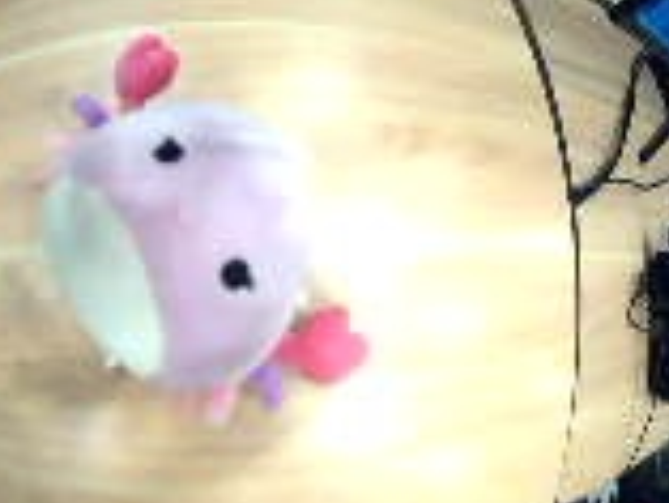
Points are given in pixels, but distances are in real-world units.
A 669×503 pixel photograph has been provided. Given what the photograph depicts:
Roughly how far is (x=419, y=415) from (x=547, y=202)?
7.34 inches

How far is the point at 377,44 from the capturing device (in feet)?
0.69

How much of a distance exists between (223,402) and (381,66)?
230mm

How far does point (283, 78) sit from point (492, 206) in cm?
16.8

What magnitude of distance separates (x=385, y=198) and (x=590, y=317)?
27.1 centimetres

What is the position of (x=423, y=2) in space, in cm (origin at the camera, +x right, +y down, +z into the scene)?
(8.0, -21.2, 22.6)

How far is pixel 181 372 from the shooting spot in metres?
0.10

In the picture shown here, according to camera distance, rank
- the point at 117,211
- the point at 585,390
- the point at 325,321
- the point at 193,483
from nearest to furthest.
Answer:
the point at 117,211 → the point at 325,321 → the point at 193,483 → the point at 585,390

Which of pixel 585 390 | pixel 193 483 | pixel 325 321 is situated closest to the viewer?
pixel 325 321

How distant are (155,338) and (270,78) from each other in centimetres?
17.5

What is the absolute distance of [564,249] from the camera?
0.23m

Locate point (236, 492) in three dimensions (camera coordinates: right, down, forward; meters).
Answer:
(-0.058, 0.149, 0.161)

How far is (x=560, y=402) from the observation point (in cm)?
21.2

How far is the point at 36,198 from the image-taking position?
0.15m

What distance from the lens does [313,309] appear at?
0.599ft

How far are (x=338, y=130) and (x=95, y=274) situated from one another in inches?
6.32

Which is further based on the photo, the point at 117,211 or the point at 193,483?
the point at 193,483

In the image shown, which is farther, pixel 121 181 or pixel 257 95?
pixel 257 95

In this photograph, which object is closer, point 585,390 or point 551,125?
point 551,125

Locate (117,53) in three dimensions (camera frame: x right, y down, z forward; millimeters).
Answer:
(-152, -144, 174)

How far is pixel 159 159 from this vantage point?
0.302ft

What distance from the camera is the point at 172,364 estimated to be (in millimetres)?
100

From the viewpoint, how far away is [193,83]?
0.18 metres
